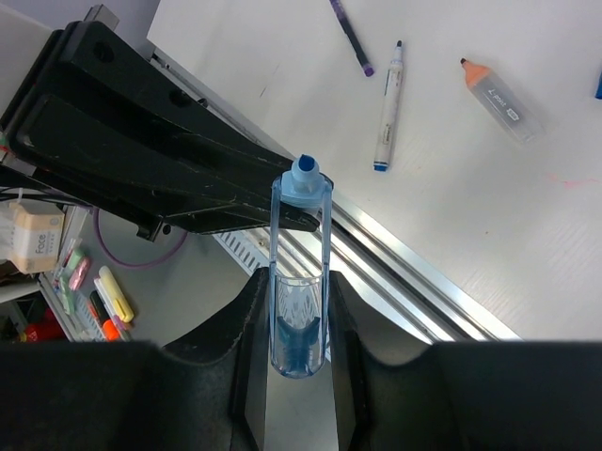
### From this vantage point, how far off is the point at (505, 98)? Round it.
34 centimetres

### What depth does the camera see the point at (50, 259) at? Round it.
77 centimetres

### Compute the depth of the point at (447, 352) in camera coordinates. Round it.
3 centimetres

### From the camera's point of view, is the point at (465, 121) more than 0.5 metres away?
no

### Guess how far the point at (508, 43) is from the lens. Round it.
34 centimetres

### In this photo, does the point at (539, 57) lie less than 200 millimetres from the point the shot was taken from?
no

